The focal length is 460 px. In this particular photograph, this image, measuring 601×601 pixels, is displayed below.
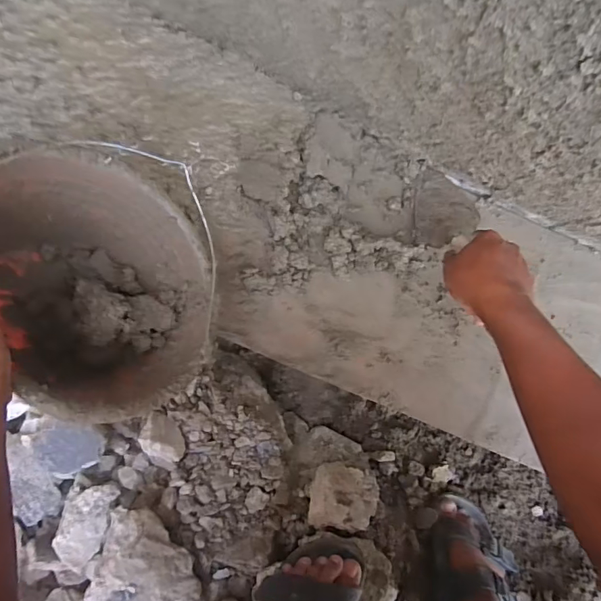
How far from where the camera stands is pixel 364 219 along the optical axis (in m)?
0.65

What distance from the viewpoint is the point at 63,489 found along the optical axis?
0.58 metres

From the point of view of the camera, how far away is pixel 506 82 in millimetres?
412

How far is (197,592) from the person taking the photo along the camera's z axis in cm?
50.7

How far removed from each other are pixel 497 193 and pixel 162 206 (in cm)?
43.5

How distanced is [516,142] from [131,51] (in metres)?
0.46

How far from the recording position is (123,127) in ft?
2.05

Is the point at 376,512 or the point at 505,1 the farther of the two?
the point at 376,512

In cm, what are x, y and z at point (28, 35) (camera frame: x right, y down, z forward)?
(-31.6, -30.4, 61.0)

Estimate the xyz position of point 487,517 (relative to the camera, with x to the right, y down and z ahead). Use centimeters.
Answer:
(28.4, 32.9, 65.0)

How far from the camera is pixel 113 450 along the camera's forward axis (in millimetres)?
579

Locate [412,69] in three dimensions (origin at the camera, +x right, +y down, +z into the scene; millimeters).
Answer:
(107, -212, 460)

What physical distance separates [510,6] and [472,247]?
7.71 inches

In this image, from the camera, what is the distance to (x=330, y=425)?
68.7 centimetres

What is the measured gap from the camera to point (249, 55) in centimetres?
59.7

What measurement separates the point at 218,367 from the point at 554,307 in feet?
1.58

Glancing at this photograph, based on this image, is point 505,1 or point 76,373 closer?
point 505,1

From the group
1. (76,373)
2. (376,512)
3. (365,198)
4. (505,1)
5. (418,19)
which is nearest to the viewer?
(505,1)

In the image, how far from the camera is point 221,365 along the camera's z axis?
63.6 cm

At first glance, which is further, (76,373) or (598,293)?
(598,293)

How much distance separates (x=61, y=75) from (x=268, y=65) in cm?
24.5

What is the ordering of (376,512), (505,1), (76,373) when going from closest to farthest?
(505,1)
(76,373)
(376,512)

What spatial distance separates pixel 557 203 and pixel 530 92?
228mm
